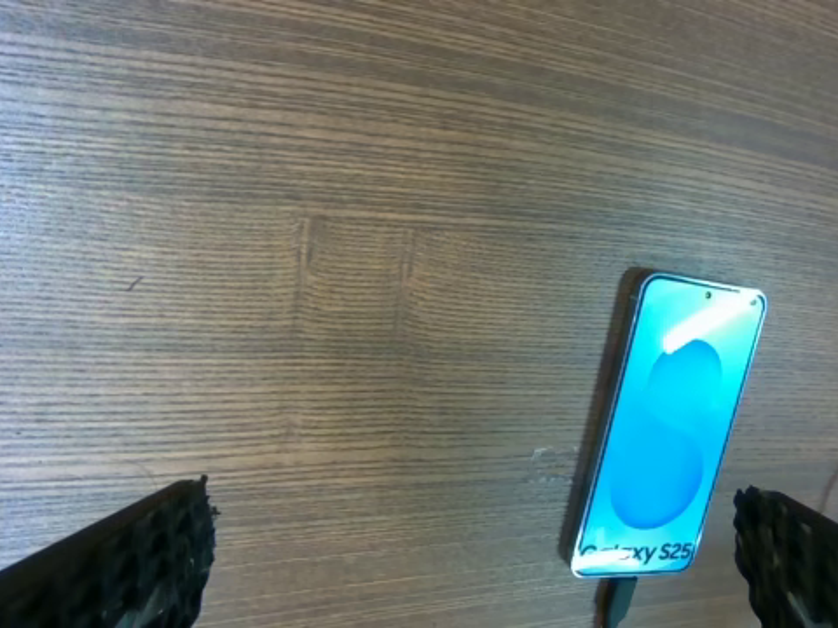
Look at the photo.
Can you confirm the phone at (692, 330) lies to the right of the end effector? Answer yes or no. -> yes
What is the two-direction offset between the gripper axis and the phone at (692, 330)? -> right by 9.2 cm and down by 4.4 cm
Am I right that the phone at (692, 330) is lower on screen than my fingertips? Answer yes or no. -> no
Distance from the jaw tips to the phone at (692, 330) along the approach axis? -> 15.3 cm
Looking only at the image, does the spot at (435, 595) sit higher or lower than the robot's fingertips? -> lower
